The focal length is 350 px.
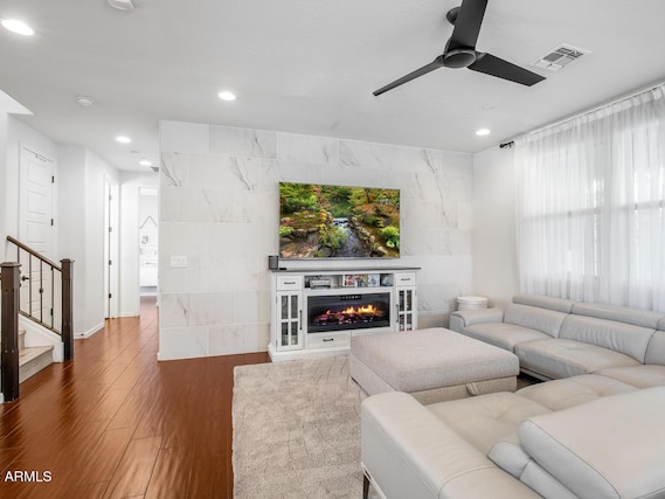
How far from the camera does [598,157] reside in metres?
3.46

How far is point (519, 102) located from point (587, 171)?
1.03 meters

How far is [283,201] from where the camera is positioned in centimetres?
426

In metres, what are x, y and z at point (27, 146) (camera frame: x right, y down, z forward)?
(-3.62, -1.22, 4.28)

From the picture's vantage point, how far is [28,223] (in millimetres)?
4370

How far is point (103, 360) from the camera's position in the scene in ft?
13.0

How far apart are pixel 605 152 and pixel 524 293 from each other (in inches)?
68.1

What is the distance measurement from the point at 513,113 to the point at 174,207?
3.84 metres

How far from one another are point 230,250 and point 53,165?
2913 mm

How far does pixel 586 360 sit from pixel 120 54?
13.6 ft

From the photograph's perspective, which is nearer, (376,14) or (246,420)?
(376,14)

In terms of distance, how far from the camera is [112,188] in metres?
6.35

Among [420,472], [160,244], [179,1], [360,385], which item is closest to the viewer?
[420,472]

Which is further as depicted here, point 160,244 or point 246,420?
point 160,244

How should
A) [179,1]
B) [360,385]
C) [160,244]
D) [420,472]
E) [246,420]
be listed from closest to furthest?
1. [420,472]
2. [179,1]
3. [246,420]
4. [360,385]
5. [160,244]

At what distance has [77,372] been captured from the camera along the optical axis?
361cm

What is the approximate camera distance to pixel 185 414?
2.68m

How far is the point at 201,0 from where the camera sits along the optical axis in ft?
6.75

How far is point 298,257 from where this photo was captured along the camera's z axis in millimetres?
4309

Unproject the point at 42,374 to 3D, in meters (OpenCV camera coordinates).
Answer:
(-2.84, 1.23, 3.53)

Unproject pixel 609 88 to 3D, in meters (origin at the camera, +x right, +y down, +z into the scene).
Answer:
(2.47, -1.43, 3.07)

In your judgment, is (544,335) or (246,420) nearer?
(246,420)

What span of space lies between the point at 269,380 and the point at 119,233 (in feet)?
16.1
